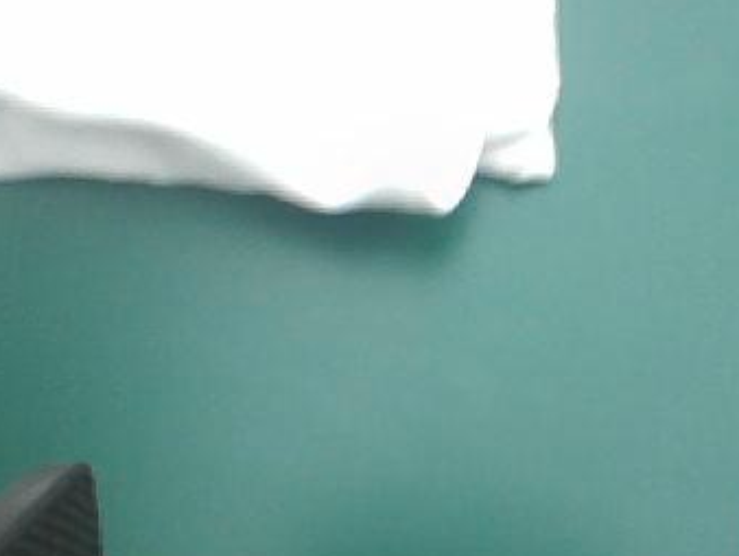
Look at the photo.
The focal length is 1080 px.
The spot at [123, 250] farther than the spot at [77, 543] by? Tell me briefly.

Approximately 154 millimeters.

the depth at the spot at [311, 14]? Answer in a sentence.

The camera is 263 millimeters from the spot at [311, 14].

How far does the camera sit from the spot at [202, 106]? Tell me briefly.

Roughly 250 millimeters.

Could you estimate how far the spot at [228, 213] is from the camera? Tell me briefly.

270 millimeters or so.

How far do you reckon the spot at [311, 14] is from the spot at [202, 106]? Tell me briefly.

Around 37 millimeters.

